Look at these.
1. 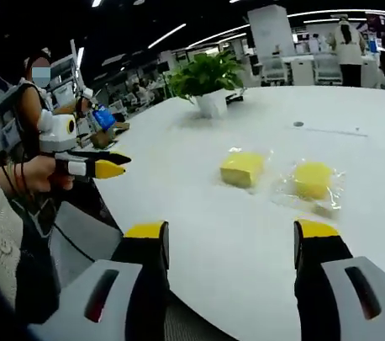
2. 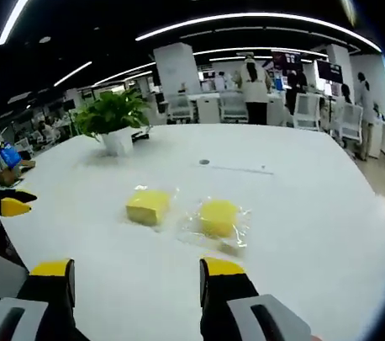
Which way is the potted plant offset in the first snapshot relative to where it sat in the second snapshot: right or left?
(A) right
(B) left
A
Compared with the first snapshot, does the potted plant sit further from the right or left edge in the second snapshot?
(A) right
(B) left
A
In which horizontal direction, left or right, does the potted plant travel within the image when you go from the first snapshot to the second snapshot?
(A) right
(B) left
B
